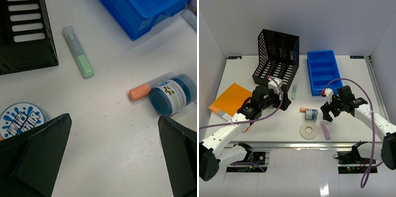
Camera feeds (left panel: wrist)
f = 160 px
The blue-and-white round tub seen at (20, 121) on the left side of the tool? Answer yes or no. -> Yes
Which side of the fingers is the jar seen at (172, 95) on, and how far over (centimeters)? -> 9.9 cm to the right
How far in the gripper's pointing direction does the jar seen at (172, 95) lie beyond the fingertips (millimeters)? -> 108 mm
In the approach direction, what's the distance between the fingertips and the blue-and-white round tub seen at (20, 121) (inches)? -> 1.4 in
